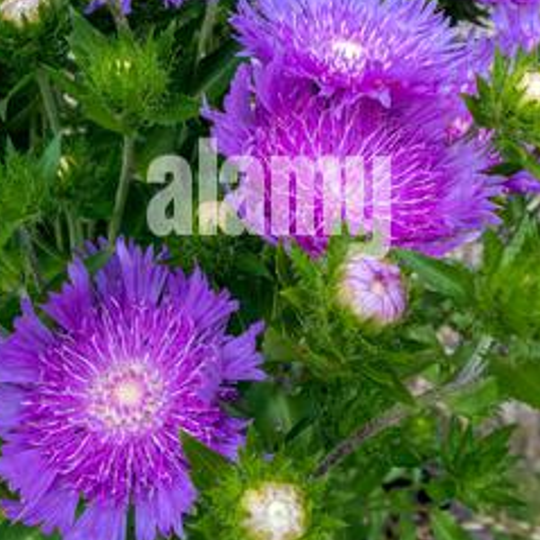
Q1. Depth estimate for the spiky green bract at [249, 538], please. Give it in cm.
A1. The spiky green bract at [249, 538] is at a depth of 40.3 cm.

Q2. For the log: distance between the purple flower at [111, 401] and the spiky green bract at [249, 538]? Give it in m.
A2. In the real scene, the purple flower at [111, 401] and the spiky green bract at [249, 538] are separated by 0.061 m, point to point.

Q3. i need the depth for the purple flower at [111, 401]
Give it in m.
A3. The z-distance from the camera to the purple flower at [111, 401] is 0.441 m.

